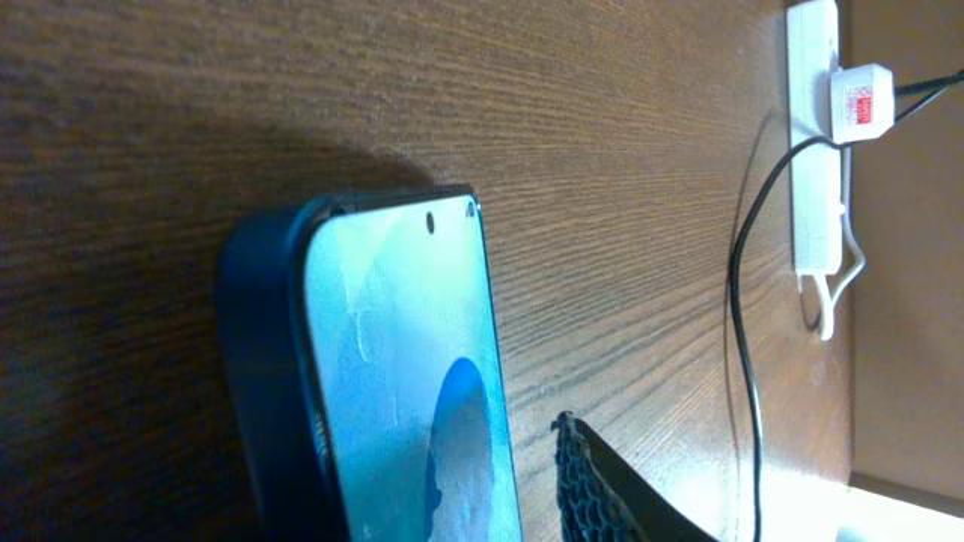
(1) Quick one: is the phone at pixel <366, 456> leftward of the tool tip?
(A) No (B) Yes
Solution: B
